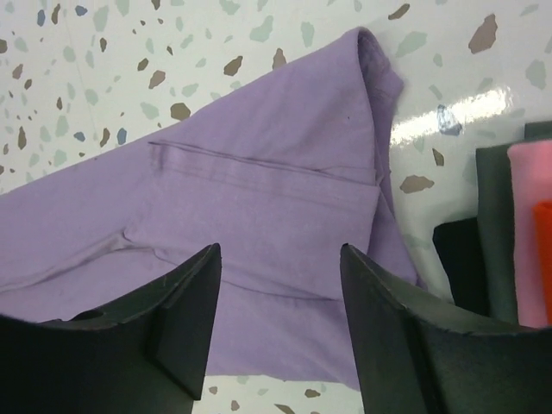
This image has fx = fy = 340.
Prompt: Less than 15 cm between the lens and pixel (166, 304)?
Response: yes

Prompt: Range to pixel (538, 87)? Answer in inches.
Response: 7.7 in.

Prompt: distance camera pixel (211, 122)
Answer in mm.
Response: It's 278 mm away.

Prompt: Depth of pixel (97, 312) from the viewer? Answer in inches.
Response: 3.0 in or so.

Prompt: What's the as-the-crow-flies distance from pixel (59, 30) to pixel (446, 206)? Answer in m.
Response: About 0.389 m.

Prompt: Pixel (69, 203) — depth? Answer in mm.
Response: The camera is 356 mm from pixel (69, 203).

